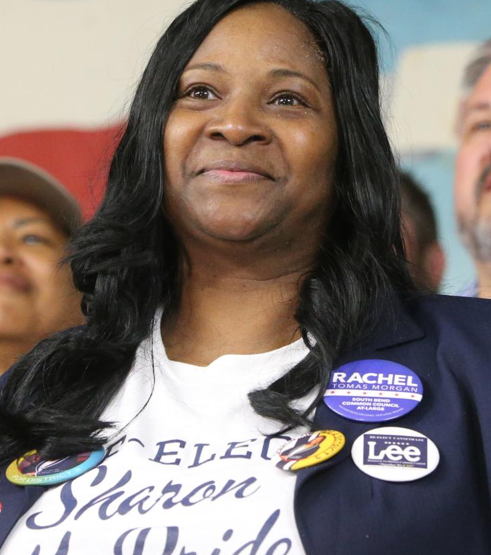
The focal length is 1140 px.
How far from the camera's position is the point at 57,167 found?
317 centimetres

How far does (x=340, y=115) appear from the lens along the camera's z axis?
5.94 feet

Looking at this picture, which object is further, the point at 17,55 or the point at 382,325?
the point at 17,55

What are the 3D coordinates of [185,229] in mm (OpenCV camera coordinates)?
(-97, -78, 1832)

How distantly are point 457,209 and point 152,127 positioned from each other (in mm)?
1144

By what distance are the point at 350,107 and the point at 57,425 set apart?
675mm

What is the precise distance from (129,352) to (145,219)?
219 mm

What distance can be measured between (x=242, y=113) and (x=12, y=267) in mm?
1332

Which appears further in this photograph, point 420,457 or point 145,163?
point 145,163

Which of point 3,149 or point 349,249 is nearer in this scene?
point 349,249

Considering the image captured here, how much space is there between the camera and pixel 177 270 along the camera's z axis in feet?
6.38

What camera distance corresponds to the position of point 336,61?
1.84 meters

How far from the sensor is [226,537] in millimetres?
1451

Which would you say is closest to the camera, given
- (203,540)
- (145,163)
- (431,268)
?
(203,540)

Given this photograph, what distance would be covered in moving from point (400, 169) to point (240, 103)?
1048mm

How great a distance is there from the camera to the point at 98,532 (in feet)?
4.95

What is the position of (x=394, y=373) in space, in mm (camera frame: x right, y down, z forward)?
(211, 135, 1602)

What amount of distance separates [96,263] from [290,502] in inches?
24.2

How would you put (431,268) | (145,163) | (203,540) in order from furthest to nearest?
(431,268) > (145,163) > (203,540)

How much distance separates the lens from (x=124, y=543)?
4.88ft

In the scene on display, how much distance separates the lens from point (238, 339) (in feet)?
5.85

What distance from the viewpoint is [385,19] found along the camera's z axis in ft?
9.44

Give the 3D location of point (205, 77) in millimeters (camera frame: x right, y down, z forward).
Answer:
(-63, -314, 1788)
